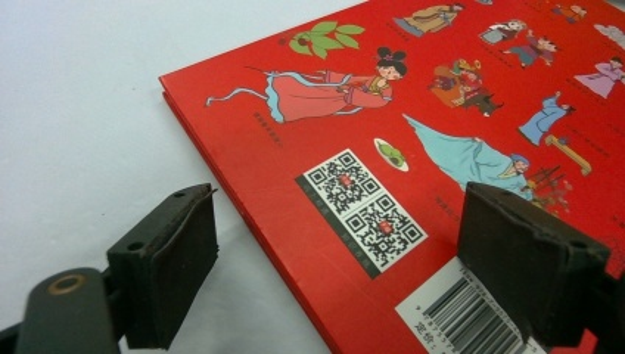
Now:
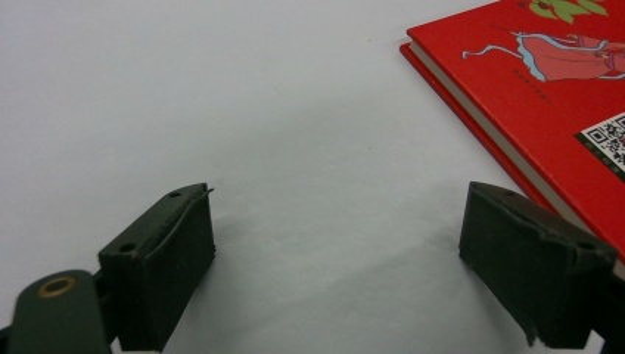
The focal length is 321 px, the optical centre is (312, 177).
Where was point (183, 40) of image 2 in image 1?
out of view
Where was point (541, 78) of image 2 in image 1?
[280, 120]
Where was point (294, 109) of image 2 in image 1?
[25, 177]
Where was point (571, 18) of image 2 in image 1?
[325, 53]
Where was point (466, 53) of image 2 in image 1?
[211, 99]
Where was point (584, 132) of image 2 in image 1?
[306, 173]
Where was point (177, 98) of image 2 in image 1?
out of view
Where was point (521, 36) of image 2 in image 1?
[272, 75]
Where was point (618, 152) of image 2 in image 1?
[332, 192]
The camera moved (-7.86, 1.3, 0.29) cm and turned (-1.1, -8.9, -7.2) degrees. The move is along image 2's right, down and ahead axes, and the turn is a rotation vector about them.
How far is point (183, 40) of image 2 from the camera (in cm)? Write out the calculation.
Same point in image 1: out of view, so can't triangulate
Estimated depth ≈ 15.0 cm
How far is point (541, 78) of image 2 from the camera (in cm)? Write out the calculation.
Same point in image 1: (280, 120)
Lens distortion: small
Without the rotation = (280, 120) rotated by (1.1, 8.9, 7.2) degrees = (338, 113)
Disparity in x = 338 - 541 = -203 px
Pixels from centre = 338 - 312 = 26 px
Depth = (focal length · move right - pixels from centre · move ahead) / disparity = (321 · (-7.86) - 26 · 0.29) / (-203) = (-2523.06 - 7.54) / (-203) = -2530.6 / (-203) = 12.5 cm
